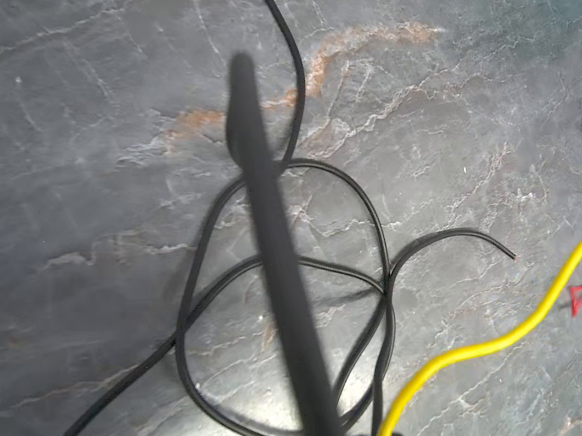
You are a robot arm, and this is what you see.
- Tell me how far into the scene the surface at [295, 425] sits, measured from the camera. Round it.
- It's 0.16m away.
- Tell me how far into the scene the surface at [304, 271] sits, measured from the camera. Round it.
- It's 0.17m away.
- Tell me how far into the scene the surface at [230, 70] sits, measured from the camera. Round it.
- It's 0.17m away.
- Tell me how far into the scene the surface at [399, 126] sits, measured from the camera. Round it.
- It's 0.20m away.
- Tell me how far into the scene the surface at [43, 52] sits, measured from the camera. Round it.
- It's 0.15m away.
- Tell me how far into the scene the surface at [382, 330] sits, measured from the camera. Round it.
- It's 0.18m away.
